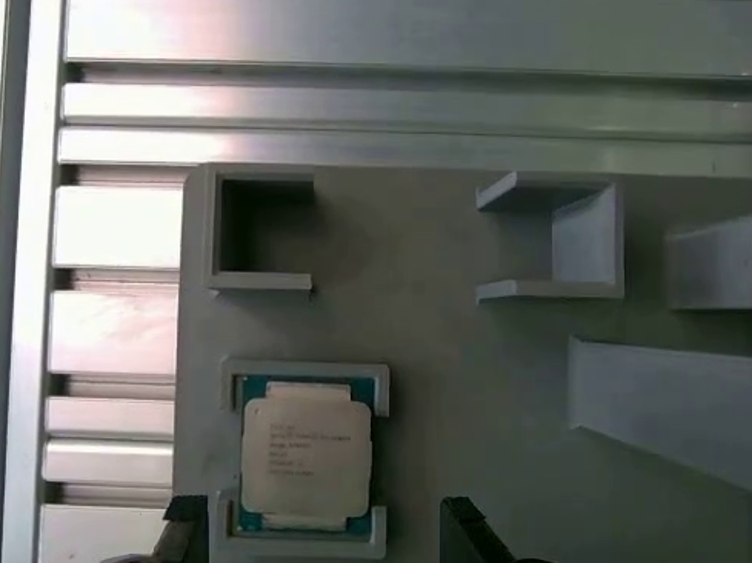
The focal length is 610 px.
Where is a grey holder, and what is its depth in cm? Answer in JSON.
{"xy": [568, 216], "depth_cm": 20.8}
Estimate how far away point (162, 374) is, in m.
0.23
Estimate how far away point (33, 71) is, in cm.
23.5
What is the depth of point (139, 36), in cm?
23.4
